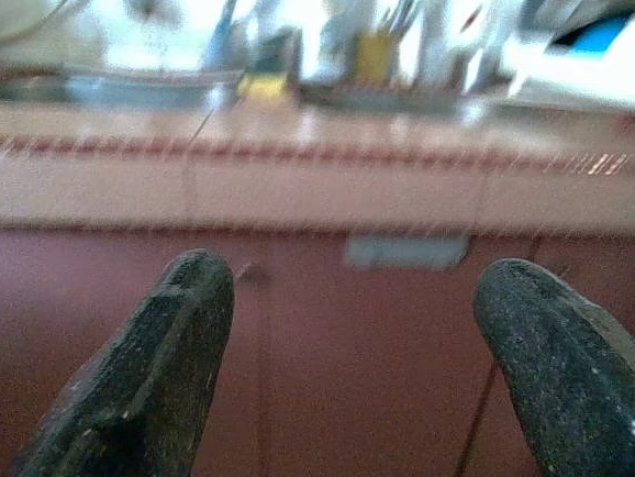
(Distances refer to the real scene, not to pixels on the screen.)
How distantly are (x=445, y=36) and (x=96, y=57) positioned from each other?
681 mm

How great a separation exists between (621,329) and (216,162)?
0.367m

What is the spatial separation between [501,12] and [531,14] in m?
0.053

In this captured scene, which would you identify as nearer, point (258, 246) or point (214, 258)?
point (214, 258)

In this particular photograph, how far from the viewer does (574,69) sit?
0.648 m

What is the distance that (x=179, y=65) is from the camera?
0.879 metres

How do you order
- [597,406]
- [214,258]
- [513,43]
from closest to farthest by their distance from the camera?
[597,406]
[214,258]
[513,43]

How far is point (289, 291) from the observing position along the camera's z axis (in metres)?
0.538

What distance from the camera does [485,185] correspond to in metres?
0.428

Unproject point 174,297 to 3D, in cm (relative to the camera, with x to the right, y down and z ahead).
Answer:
(-2.5, 1.0, 7.8)

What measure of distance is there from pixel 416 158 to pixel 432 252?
14.1 centimetres

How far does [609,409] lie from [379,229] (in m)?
0.389

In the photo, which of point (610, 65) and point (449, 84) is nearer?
point (610, 65)

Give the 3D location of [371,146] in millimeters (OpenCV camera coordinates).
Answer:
(52, -87, 423)

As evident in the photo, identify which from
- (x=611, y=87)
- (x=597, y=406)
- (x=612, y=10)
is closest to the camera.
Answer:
(x=597, y=406)

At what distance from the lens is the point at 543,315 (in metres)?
0.078

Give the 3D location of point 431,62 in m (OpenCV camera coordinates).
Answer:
(0.221, -0.342, 0.864)

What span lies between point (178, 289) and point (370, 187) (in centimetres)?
35.2

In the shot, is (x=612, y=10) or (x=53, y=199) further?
(x=612, y=10)

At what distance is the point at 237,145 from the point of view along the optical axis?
0.407 meters

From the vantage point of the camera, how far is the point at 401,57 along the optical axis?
0.852 metres

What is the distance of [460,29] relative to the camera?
0.882 m

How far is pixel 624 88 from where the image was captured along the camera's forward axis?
54.9cm
